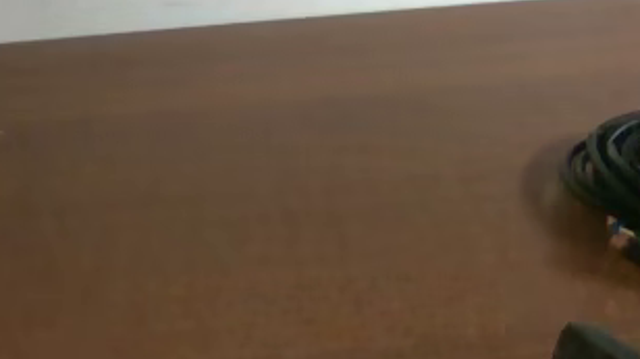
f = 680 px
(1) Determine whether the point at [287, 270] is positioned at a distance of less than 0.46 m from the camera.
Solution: yes
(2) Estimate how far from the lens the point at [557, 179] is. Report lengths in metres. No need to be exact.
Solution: 0.41
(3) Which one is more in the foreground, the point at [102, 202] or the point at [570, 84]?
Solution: point at [102, 202]
